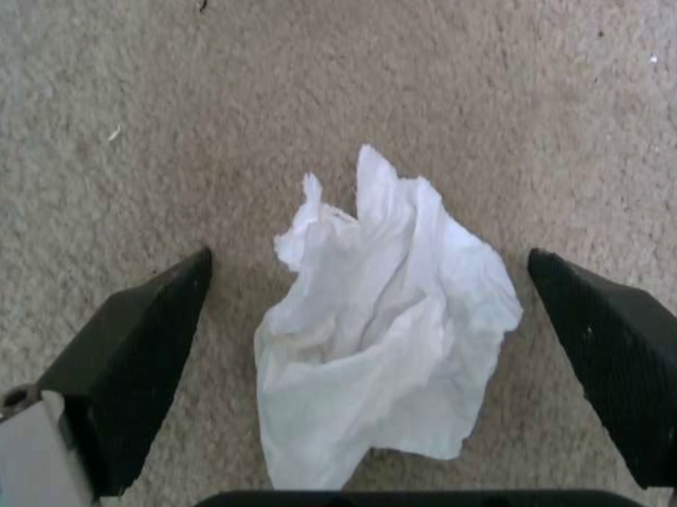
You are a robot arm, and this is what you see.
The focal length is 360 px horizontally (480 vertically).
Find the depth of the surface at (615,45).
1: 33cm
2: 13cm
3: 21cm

2: 13cm

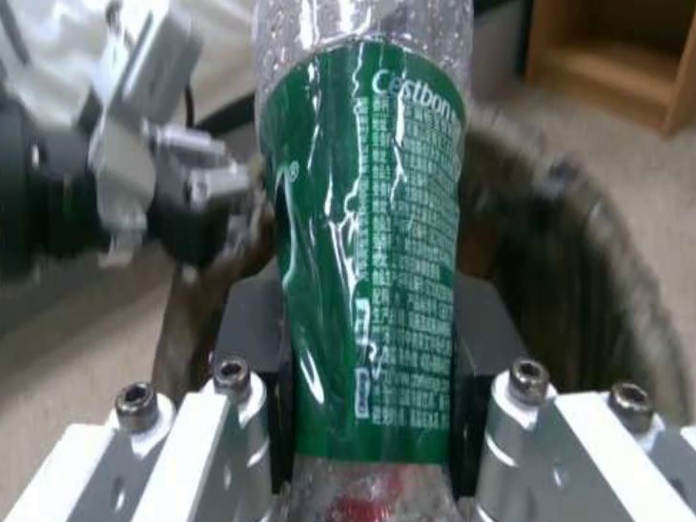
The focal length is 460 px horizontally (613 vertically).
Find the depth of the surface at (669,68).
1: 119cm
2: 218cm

1: 119cm

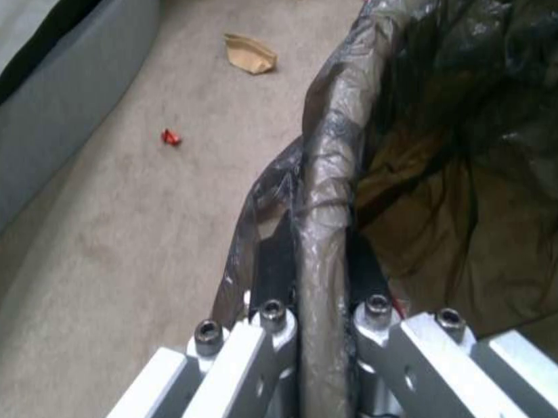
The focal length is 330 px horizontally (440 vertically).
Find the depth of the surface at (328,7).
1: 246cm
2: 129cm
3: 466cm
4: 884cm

2: 129cm

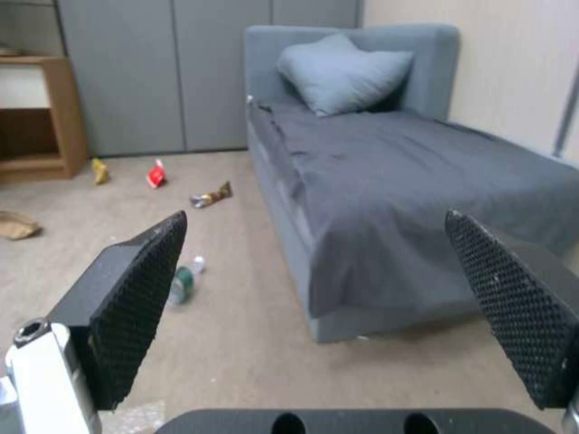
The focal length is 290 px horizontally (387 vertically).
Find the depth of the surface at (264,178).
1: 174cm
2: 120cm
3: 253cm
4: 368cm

2: 120cm

